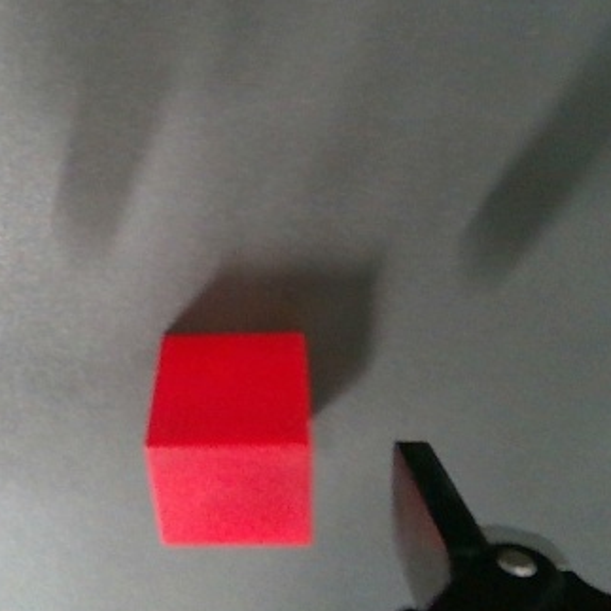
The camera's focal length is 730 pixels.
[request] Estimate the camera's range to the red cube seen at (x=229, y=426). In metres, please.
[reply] 0.149 m.
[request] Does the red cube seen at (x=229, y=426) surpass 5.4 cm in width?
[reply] No.
